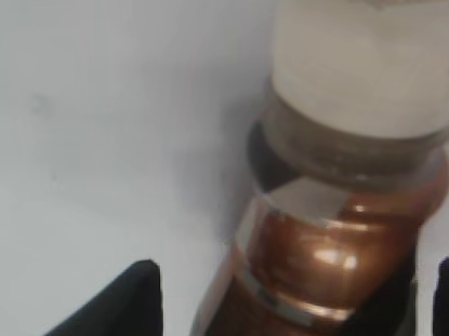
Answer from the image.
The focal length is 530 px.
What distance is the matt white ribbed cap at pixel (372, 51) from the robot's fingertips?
6.7 centimetres

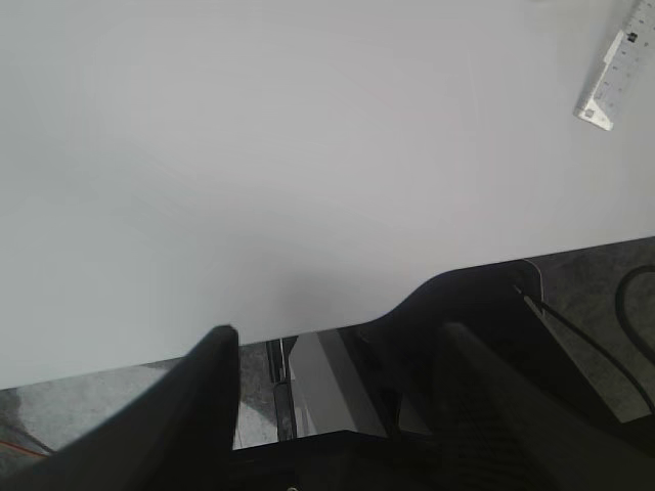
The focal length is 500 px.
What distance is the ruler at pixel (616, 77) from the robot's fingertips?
30.7 centimetres

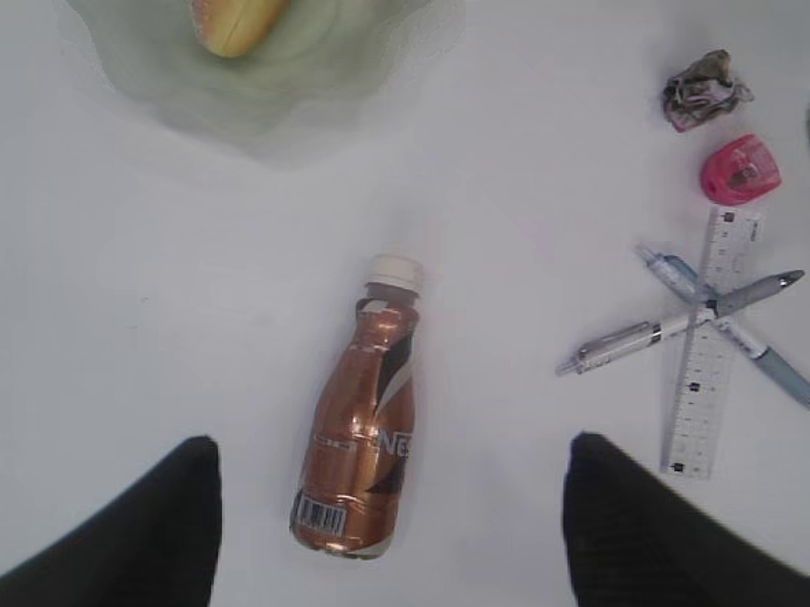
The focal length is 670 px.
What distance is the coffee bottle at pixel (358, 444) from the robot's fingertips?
24.1 centimetres

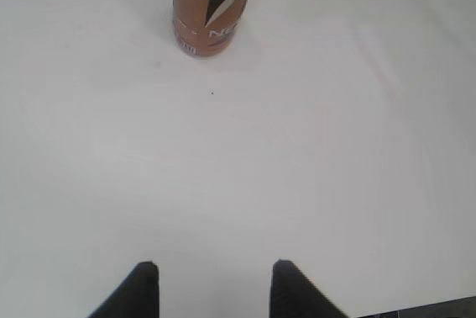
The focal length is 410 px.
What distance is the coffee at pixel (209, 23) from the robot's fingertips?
24.0 centimetres

